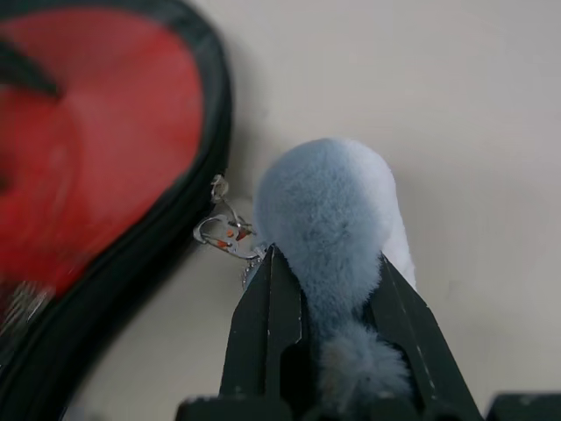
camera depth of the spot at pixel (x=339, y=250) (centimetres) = 7.3
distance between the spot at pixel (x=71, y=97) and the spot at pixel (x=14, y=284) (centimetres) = 9.6
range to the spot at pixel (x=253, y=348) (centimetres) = 6.2
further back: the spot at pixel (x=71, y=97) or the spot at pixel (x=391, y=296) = spot at pixel (x=71, y=97)
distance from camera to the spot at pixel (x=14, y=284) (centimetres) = 13.7
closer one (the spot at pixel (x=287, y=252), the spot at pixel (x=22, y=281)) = spot at pixel (x=287, y=252)
